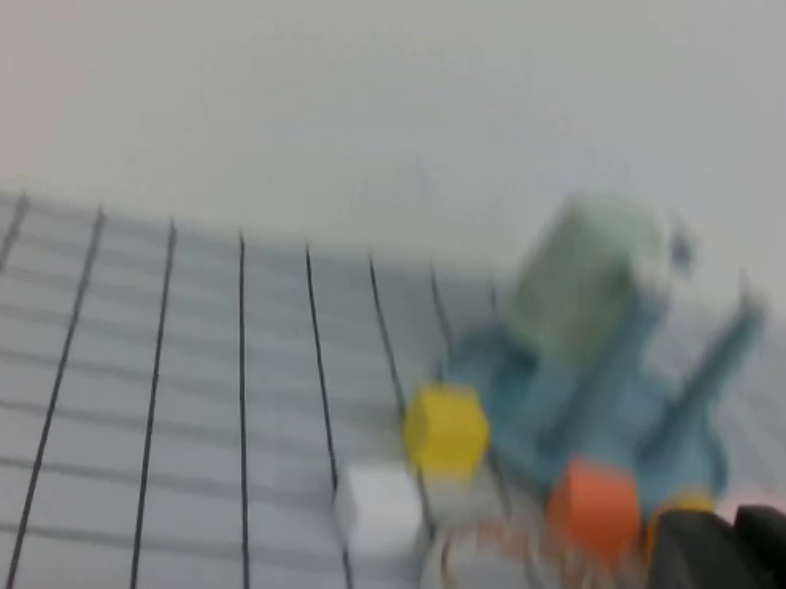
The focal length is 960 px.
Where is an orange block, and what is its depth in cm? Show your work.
Location: (594, 510)
Opposite edges: (555, 487), (638, 529)
Apparent size = sqrt((638 - 555)**2 + (529 - 487)**2) = 93 px
True size ~ 4.7 cm
Distance from the camera = focal length * true size / apparent size = 960 * 4.7 / 93 = 48.5 cm
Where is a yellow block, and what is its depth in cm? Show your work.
Location: (445, 431)
Opposite edges: (442, 475), (449, 387)
Apparent size = sqrt((449 - 442)**2 + (475 - 387)**2) = 88 px
True size ~ 5.1 cm
Distance from the camera = focal length * true size / apparent size = 960 * 5.1 / 88 = 55.6 cm
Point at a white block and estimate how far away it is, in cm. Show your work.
Location: (378, 507)
Opposite edges: (335, 509), (421, 509)
Apparent size = 421 - 335 = 86 px
True size ~ 4.2 cm
Distance from the camera = focal length * true size / apparent size = 960 * 4.2 / 86 = 46.9 cm
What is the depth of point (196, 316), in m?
0.604
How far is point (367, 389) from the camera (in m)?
0.601
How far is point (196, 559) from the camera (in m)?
0.432
